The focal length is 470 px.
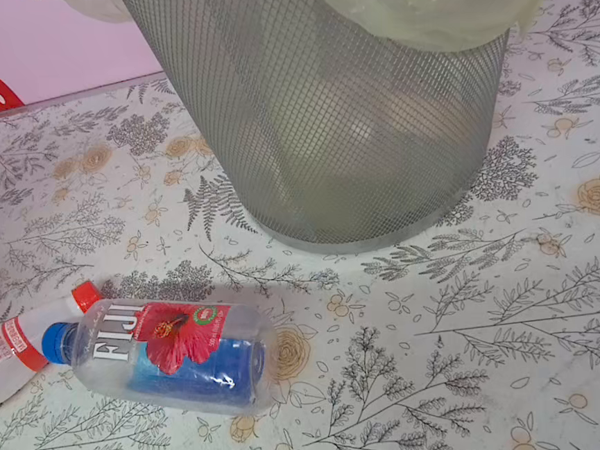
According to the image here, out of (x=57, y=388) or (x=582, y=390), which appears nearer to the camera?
(x=582, y=390)

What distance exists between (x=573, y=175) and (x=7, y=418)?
1.568 ft

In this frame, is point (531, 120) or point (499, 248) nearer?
point (499, 248)

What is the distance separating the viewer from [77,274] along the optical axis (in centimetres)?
42.8

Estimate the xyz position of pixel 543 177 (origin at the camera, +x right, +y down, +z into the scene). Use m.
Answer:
(0.175, -0.029, 0.368)

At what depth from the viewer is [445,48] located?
22.6 centimetres

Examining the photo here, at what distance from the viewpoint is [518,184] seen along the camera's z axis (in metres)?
0.37

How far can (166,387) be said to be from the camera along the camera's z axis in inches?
10.92

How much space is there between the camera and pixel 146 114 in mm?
541

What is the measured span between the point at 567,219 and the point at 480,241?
56mm

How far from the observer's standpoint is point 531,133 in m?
0.39

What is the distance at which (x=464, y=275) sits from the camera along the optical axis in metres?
0.34

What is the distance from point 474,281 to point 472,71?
0.13m

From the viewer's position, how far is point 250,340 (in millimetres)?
280

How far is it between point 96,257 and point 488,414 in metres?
0.35

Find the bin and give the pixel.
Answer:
(316, 116)

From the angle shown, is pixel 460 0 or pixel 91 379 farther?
pixel 91 379

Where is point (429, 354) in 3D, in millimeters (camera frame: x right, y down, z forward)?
(83, 81, 310)
